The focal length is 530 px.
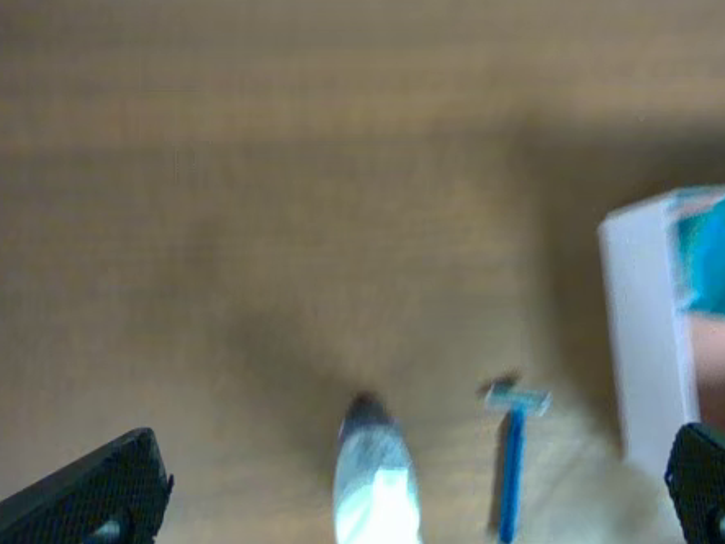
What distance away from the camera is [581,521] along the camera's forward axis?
392mm

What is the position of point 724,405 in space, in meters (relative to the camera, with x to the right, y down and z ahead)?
(0.291, 0.108, 0.397)

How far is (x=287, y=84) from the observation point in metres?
0.42

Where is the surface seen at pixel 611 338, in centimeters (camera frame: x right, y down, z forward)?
(19.7, 5.3, 40.2)

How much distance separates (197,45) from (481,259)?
0.28 metres

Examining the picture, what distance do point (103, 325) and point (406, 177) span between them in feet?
0.81

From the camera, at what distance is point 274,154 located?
16.32 inches

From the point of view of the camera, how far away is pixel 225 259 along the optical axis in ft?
1.34

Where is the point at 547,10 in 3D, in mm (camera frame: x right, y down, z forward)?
(154, -217, 423)

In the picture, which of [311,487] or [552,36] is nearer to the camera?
[311,487]

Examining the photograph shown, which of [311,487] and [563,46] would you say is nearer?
[311,487]

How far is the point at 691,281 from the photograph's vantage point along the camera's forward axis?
0.31 metres

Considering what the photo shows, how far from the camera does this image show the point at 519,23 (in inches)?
16.63

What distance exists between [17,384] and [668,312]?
447 millimetres

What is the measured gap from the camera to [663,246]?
0.32 m

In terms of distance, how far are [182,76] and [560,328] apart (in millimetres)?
350

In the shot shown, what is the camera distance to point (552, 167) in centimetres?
41.2

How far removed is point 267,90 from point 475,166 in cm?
17.1

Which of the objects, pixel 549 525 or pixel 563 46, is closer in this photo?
pixel 549 525

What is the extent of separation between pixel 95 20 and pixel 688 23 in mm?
481

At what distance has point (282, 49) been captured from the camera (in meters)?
0.42
